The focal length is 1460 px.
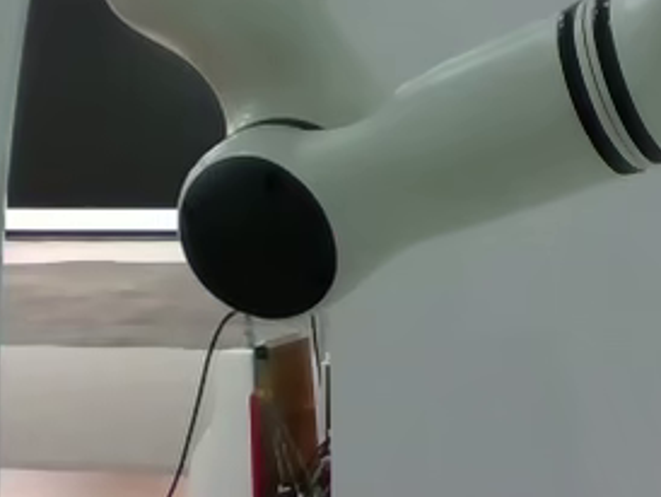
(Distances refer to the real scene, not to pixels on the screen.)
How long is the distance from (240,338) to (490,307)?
1.175 m

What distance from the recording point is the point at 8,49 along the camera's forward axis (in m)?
0.339

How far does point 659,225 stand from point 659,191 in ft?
0.062

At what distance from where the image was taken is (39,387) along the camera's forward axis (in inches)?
135.42

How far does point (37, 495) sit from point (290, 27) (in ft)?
8.832

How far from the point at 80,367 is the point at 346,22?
270.5 centimetres

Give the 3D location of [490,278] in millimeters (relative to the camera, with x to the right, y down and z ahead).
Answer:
(92, 17, 834)

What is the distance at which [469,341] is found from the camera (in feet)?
2.769

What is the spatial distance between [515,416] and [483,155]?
0.358m

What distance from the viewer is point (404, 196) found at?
1.710 ft

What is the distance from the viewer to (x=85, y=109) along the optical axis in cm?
432.9

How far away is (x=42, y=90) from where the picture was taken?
437.3cm

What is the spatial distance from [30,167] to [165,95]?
51.9 centimetres

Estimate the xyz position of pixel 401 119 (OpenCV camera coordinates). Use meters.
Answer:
(0.026, -0.046, 0.522)

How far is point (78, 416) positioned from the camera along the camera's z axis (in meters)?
3.377

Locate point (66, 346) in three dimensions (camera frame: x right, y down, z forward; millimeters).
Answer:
(-620, 229, 3488)

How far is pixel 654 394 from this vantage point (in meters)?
0.819

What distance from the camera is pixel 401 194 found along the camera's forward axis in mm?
521
